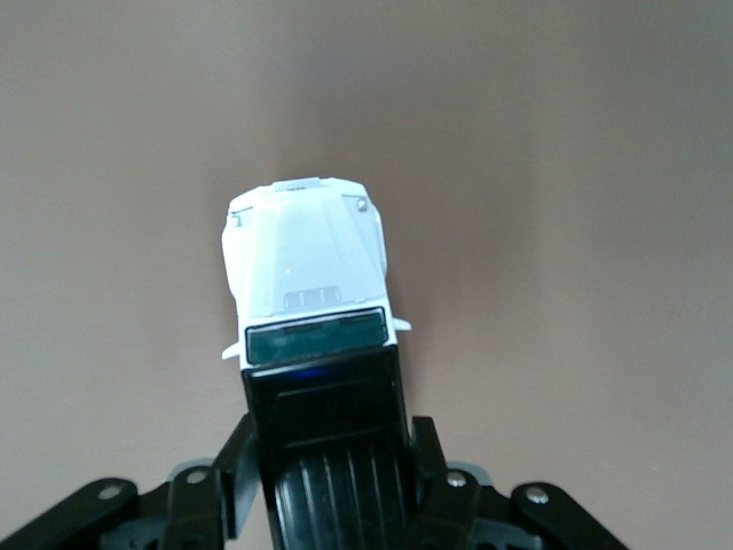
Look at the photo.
Determine whether point (x=302, y=338) or point (x=205, y=248) is closer to the camera.
Point (x=302, y=338).
Where along the depth axis is the white jeep toy located at (x=307, y=264), counting from the camera?
Roughly 131 millimeters.
Under 90 millimeters from the camera, point (x=77, y=470)? (yes/no)
No.
What's the range from the camera to point (x=298, y=433)?
Roughly 120 millimeters.
Where along the depth axis is point (x=575, y=416), counting from the camera?
Roughly 223 millimeters.
